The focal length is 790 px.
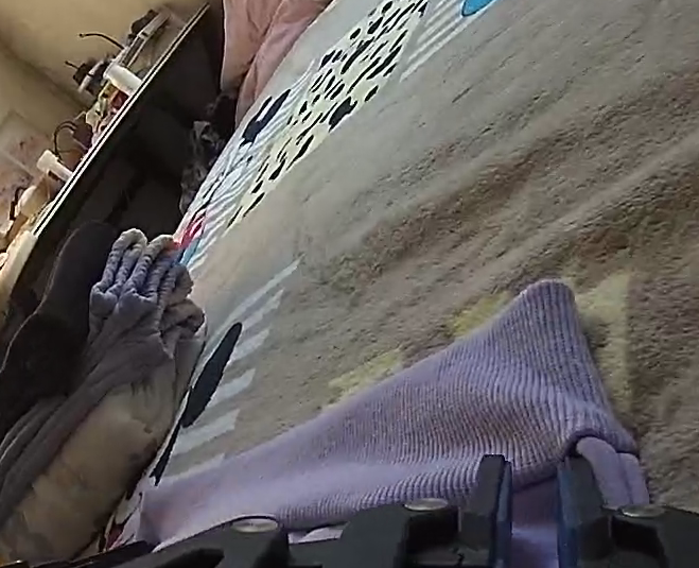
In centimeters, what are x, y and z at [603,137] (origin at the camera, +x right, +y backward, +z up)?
(7.5, -22.7, 4.5)

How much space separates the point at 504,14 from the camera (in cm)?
38.8

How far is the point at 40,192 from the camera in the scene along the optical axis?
2015 mm

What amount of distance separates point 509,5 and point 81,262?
31.8cm

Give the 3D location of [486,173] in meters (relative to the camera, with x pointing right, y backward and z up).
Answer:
(0.048, -0.279, 0.040)

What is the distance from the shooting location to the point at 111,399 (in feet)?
1.54

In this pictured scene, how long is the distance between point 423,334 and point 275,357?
0.12 meters

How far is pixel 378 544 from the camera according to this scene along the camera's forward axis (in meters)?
0.09

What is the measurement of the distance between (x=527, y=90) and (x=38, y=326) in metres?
0.33

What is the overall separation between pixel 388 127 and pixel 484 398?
28.2cm

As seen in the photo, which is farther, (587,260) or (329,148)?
(329,148)

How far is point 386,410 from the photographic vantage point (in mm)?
192

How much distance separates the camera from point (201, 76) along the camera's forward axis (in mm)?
2074

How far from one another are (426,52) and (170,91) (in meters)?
1.74

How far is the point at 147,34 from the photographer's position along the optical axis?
1.88 metres

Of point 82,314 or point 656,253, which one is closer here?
point 656,253

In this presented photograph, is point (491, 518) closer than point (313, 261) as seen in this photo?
Yes

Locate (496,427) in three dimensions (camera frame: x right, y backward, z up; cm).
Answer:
(3.0, -15.8, -2.9)

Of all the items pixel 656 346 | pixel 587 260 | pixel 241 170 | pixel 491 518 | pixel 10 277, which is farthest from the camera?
pixel 10 277

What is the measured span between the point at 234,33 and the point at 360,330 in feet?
4.76

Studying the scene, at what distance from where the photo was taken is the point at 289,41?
1.35 metres

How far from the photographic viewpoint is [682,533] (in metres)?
0.08

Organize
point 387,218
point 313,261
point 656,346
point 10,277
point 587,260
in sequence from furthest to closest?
point 10,277 → point 313,261 → point 387,218 → point 587,260 → point 656,346
